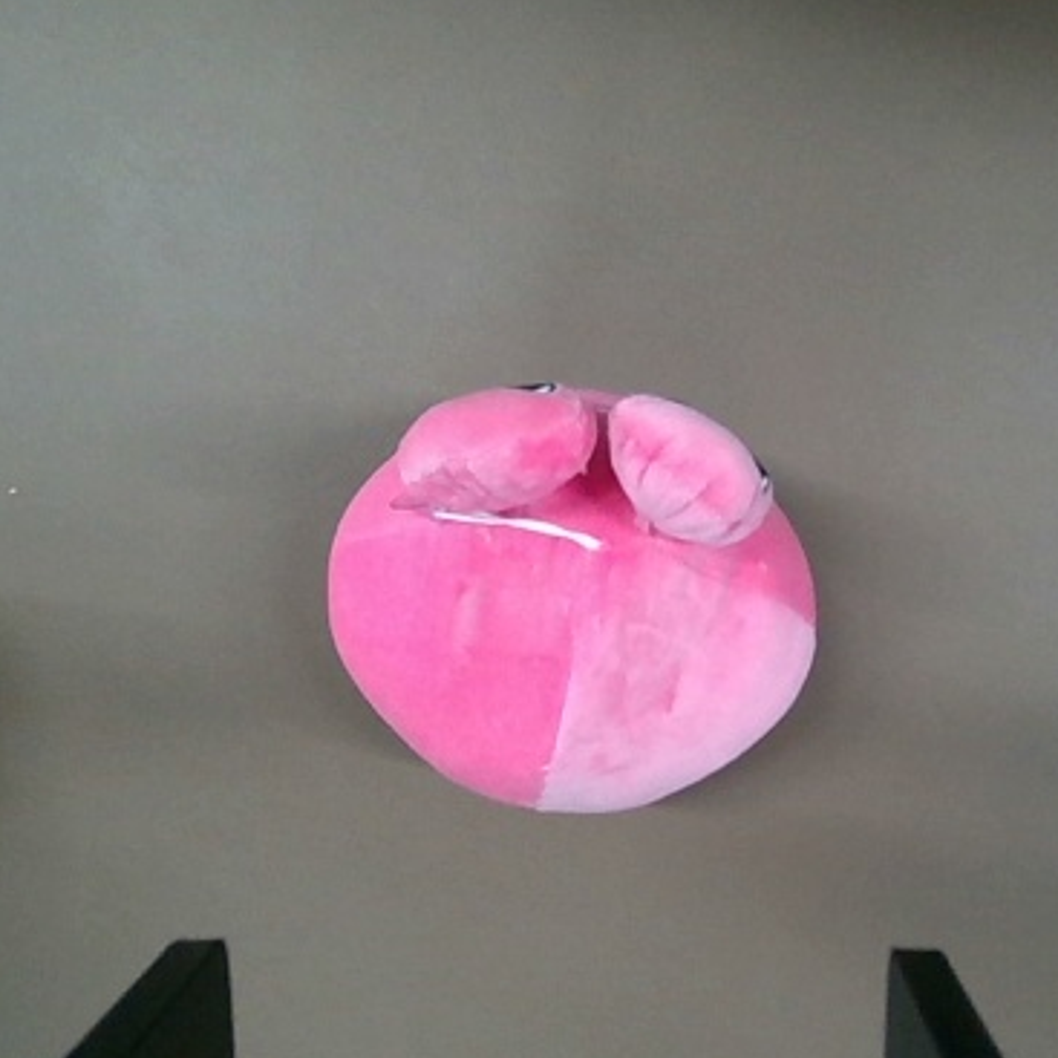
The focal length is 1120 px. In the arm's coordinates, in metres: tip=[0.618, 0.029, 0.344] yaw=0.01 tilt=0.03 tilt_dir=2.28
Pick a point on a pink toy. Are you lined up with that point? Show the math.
Pink toy: at (575, 595)
Going straight down, the gripper lands at: (619, 691)
Gap right in the picture ~ -0.014 m
Gap up in the picture ~ 0.033 m
Picture right, in the arm's axes = (cos(yaw), sin(yaw)) = (cos(0.01), sin(0.01)) = (1.000, 0.010)
Picture up, in the arm's axes = (-sin(yaw), cos(yaw)) = (-0.010, 1.000)
Move = gap right * picture right + gap up * picture up = -0.014 * (1.000, 0.010) + 0.033 * (-0.010, 1.000) = (-0.014, 0.033) m
Target = tip + move = (0.618, 0.029) + (-0.014, 0.033) = (0.604, 0.062) m
Distance to move = sqrt((-0.014)**2 + 0.033**2) = 0.036 m
Lined up (within 0.02 m)? 0.036 >= 0.02, so no
